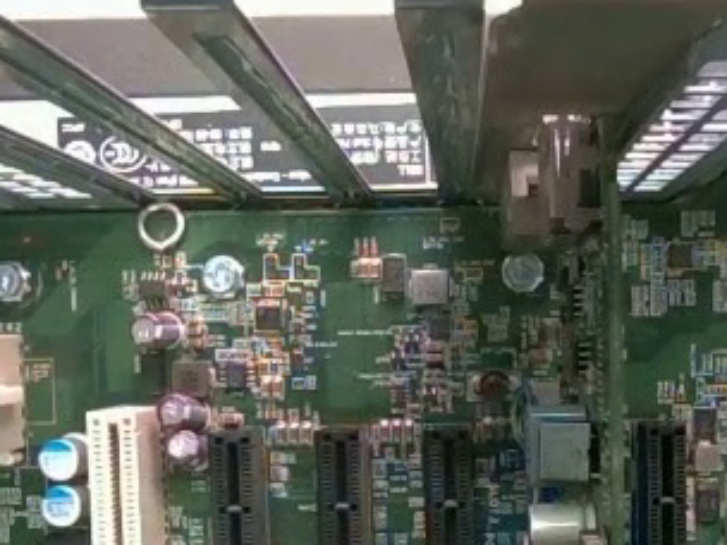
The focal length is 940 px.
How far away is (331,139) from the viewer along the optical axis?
0.136 m

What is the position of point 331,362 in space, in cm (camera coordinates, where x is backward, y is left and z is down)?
(-18.7, 0.6, 1.8)

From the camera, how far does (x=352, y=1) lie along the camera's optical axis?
0.085 meters

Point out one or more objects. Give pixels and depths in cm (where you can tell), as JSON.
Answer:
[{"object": "gpu", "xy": [608, 536]}, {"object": "motherboard", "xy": [350, 321], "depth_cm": 18.7}]

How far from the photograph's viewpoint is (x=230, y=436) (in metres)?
0.184

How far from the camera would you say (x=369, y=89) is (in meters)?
0.111

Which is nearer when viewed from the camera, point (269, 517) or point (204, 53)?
point (204, 53)

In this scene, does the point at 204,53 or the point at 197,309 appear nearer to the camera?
the point at 204,53

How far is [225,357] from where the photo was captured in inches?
7.45

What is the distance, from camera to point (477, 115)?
0.375 ft

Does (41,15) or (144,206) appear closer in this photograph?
(41,15)

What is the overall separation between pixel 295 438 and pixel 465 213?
5.5 cm

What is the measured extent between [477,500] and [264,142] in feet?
0.274

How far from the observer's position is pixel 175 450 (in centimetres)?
17.9

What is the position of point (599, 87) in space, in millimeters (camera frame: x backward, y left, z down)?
(-98, -24, -19)

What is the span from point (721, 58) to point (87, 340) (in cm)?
14.1

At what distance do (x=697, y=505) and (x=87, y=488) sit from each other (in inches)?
4.69

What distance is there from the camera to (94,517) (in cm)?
17.8
